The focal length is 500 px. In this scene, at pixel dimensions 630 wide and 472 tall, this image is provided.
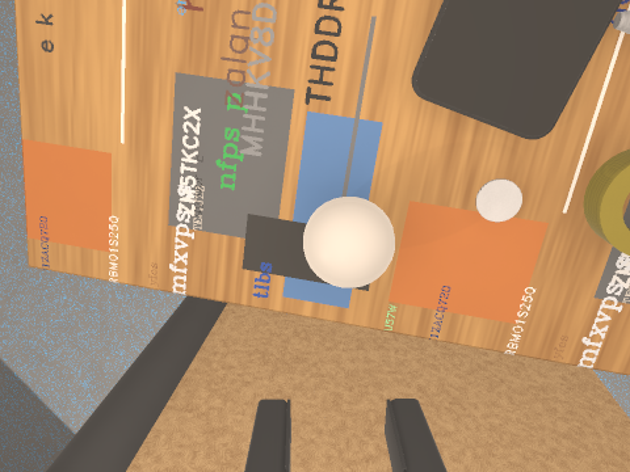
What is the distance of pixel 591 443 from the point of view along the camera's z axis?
0.71 m

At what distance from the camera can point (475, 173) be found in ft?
0.85

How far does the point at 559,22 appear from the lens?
0.23m

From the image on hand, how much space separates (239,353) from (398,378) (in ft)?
0.84

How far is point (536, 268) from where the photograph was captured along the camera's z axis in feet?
0.89

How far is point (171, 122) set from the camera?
0.27 metres

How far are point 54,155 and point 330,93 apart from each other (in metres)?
0.16

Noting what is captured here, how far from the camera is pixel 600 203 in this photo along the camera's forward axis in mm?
239

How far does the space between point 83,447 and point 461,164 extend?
510mm

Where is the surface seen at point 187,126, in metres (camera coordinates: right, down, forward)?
(-0.069, -0.059, 0.265)

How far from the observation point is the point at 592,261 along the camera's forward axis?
0.27m

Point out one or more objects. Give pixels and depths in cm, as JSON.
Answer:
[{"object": "coin", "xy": [499, 199], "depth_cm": 25.9}, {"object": "ball", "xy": [348, 241], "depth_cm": 22.9}]

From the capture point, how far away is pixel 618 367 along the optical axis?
284 millimetres

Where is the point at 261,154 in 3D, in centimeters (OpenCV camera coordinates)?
(-2.9, -4.4, 26.5)
